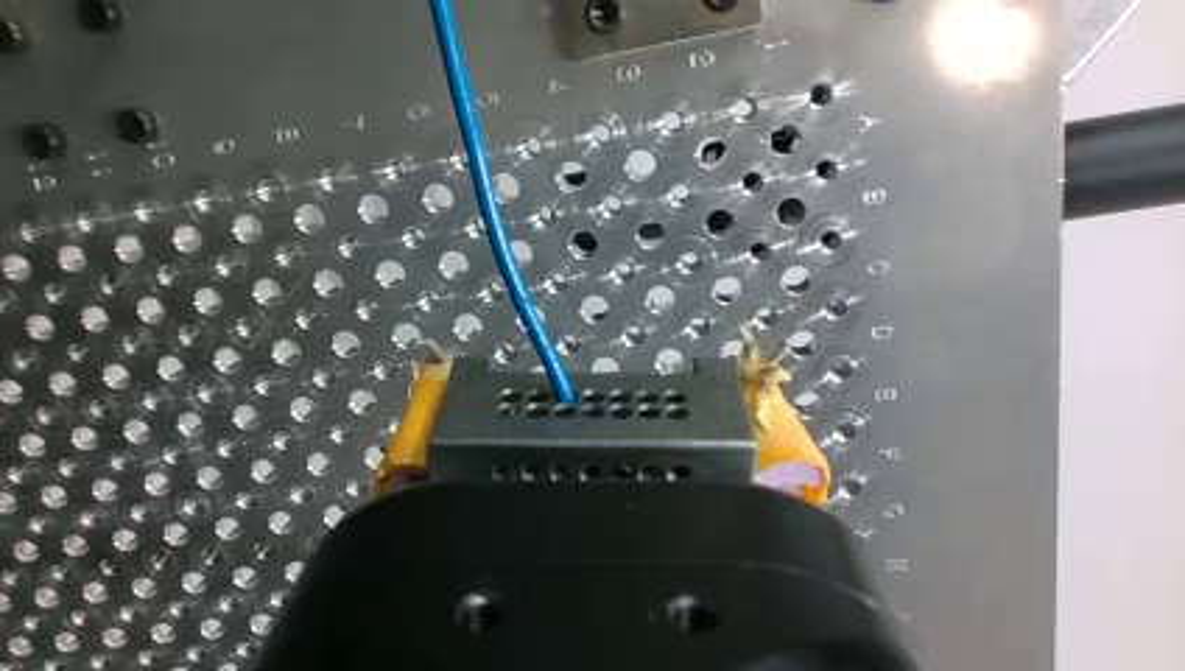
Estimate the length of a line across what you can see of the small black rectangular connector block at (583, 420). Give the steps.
Real size: about 4.1 cm
Opposite edges: (440, 419), (747, 422)
Size in pixels = sqrt((747 - 440)^2 + (422 - 419)^2) = 307 px
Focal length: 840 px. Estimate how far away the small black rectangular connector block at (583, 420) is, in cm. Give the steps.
Depth = focal length * real size / size in pixels = 840 * 4.1 / 307 = 11.2 cm
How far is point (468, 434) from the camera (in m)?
0.107
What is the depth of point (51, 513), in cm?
29.9
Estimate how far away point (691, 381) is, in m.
0.120
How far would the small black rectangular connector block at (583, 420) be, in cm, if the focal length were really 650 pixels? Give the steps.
Depth = focal length * real size / size in pixels = 650 * 4.1 / 307 = 8.7 cm
